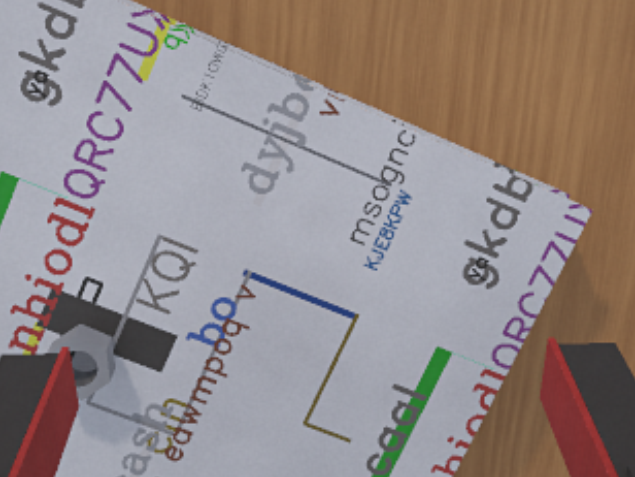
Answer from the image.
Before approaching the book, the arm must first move 3.8 cm to the left and 0.6 cm up.
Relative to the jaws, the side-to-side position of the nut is 4.5 cm to the left.
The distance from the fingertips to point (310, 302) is 4.4 cm.
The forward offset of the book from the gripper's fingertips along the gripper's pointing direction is 4.4 cm.
